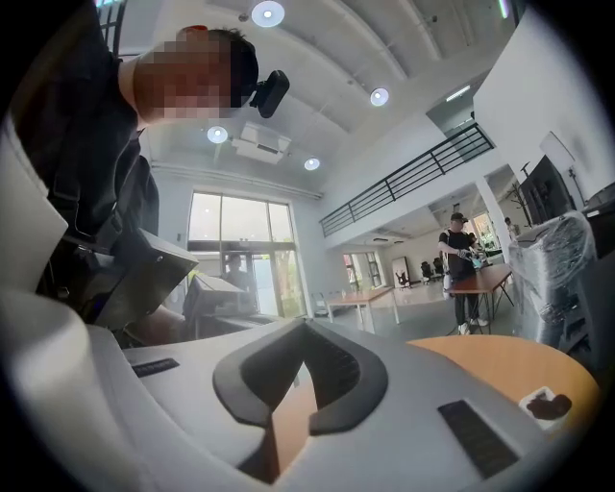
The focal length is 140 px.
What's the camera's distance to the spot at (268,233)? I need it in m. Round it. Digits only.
5.84

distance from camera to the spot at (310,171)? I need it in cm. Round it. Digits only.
675

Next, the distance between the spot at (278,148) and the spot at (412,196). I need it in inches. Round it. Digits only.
188

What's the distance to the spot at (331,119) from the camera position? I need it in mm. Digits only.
4520

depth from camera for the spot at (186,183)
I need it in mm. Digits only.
4085

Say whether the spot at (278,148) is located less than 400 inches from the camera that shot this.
yes

